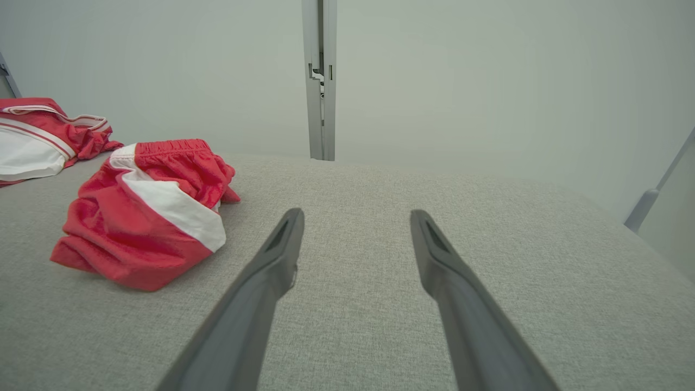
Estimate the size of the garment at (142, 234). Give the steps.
True size ≈ 13.8 cm
Edges: (125, 285), (175, 141)
Size in the image = √((175 - 125)² + (285 - 141)²) = 152 px
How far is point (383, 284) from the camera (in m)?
0.243
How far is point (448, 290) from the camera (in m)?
0.073
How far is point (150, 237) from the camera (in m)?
0.216
